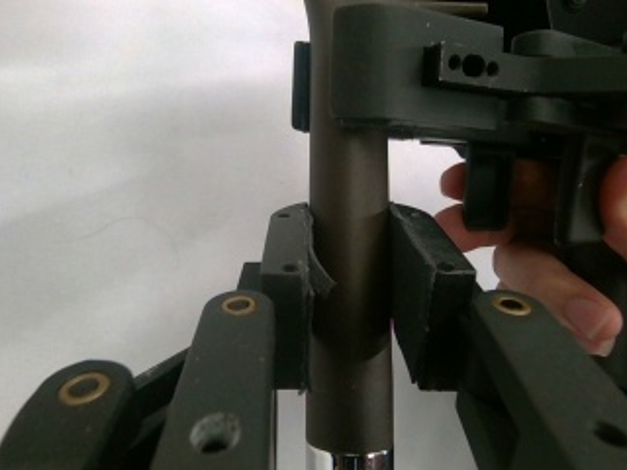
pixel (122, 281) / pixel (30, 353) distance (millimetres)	36
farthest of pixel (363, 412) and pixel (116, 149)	pixel (116, 149)
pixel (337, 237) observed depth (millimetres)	92
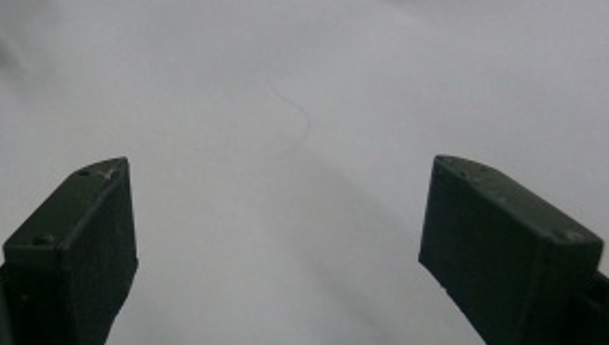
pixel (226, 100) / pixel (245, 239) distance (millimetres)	71
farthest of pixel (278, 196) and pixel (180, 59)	pixel (180, 59)
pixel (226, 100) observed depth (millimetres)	218
